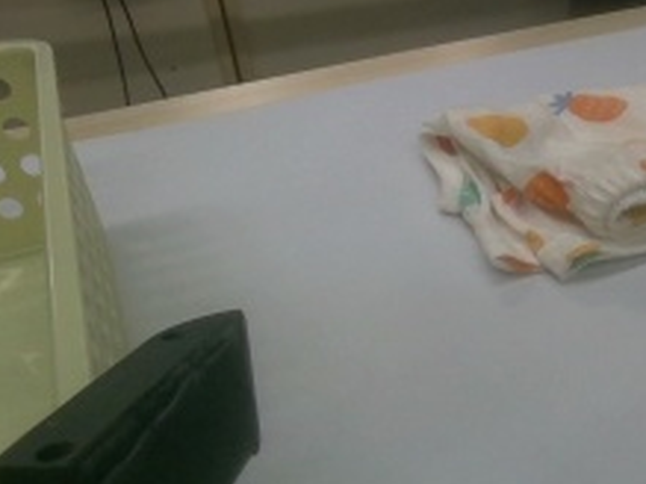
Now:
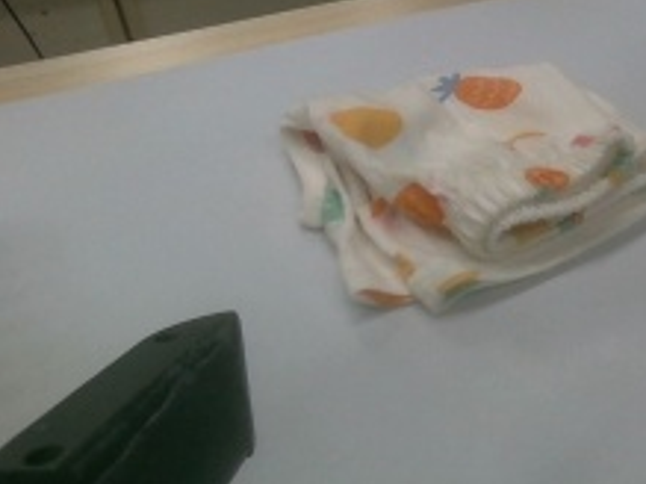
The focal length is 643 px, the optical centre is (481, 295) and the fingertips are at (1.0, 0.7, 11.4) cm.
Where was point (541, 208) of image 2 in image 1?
out of view
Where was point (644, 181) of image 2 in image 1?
out of view
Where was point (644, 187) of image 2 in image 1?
out of view
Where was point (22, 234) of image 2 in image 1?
[211, 214]
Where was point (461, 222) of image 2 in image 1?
[585, 203]
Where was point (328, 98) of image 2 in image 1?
[463, 108]
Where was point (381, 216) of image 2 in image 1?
[512, 203]
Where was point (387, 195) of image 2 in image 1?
[518, 184]
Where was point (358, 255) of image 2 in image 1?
[495, 230]
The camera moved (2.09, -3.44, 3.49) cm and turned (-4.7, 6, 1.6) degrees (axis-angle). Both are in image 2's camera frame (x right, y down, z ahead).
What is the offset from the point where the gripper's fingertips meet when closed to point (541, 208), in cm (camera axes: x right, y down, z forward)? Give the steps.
Match in image 1: out of view, so can't triangulate
Estimated depth ~ 23.0 cm
Right of the camera = (x - centre x) * depth / focal length = (541 - 481) * 23.0 / 643 = 2.1 cm
Down from the camera = (y - centre y) * depth / focal length = (208 - 295) * 23.0 / 643 = -3.1 cm
Offset = (right, down, depth) - fingertips = (2.1, -3.1, 23.0) - (1.0, 0.7, 11.4) = (1.1, -3.8, 11.6) cm
Would the fingertips close on that exact spot? no
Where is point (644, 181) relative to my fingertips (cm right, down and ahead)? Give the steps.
Match in image 1: out of view, so can't triangulate
Estimated depth ~ 26.0 cm
Right of the camera = (x - centre x) * depth / focal length = (644 - 481) * 26.0 / 643 = 6.6 cm
Down from the camera = (y - centre y) * depth / focal length = (181 - 295) * 26.0 / 643 = -4.6 cm
Offset = (right, down, depth) - fingertips = (6.6, -4.6, 26.0) - (1.0, 0.7, 11.4) = (5.6, -5.3, 14.6) cm
Would the fingertips close on that exact spot? no
